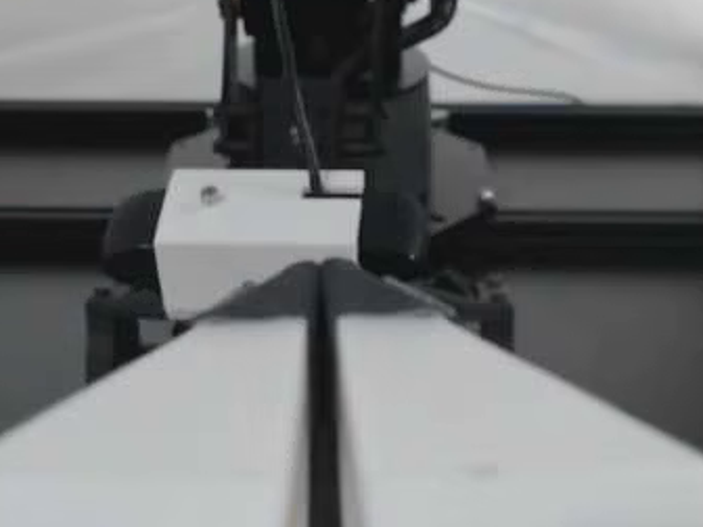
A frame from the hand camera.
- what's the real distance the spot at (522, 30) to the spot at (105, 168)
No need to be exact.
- approx. 302mm
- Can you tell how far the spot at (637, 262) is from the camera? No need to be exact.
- approx. 739mm
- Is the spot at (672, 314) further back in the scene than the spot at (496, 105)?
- no
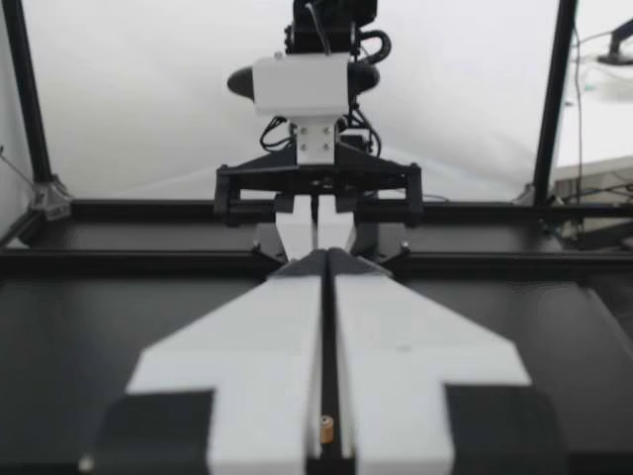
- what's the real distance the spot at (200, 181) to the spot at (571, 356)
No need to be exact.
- approx. 579mm
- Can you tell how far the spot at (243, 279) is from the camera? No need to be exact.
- approx. 740mm
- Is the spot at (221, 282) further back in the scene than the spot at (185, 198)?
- no
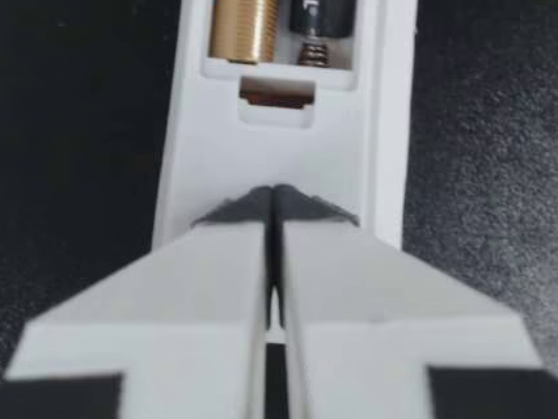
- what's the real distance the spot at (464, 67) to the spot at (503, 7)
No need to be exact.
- approx. 18mm
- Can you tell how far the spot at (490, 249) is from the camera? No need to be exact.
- approx. 196mm
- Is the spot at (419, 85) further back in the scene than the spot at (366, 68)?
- yes
